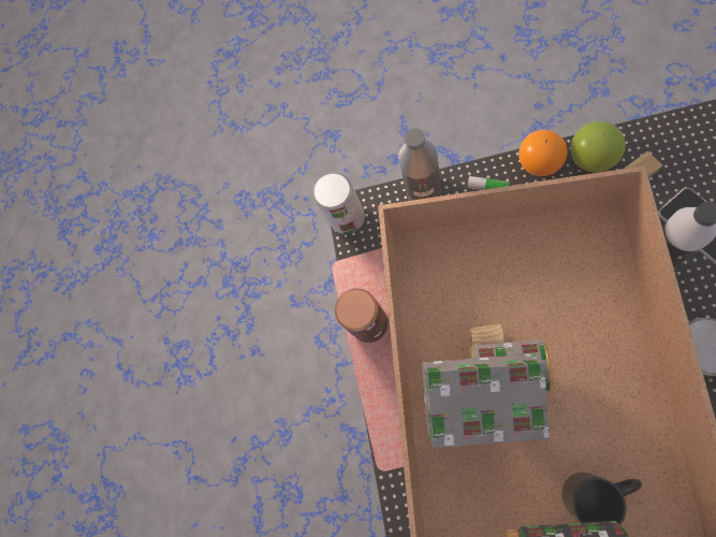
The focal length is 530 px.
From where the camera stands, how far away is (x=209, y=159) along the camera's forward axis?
7.198 feet

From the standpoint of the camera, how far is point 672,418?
777 millimetres

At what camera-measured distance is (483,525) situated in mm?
786

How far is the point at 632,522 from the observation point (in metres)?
0.75

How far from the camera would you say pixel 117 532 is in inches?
72.28

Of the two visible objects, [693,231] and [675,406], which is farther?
[675,406]

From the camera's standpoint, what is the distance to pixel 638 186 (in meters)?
0.79

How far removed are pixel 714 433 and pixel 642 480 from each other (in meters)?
0.15

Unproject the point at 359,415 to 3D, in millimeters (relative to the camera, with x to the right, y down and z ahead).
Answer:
(4, 492, 1790)

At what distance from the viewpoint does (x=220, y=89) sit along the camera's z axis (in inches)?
89.98

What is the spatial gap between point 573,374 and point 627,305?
5.52 inches

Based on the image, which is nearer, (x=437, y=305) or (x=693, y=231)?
(x=693, y=231)

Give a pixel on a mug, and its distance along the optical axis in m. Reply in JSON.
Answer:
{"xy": [597, 497], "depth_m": 0.764}

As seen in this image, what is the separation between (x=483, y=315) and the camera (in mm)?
872

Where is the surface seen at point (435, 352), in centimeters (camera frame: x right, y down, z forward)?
(12.7, 13.8, 87.0)

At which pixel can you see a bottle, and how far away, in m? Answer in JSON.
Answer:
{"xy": [690, 231], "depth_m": 0.707}

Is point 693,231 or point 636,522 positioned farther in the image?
point 636,522

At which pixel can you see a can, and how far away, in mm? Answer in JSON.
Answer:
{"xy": [715, 346], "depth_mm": 764}

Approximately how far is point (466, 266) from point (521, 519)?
393 millimetres

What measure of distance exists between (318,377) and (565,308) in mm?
1152
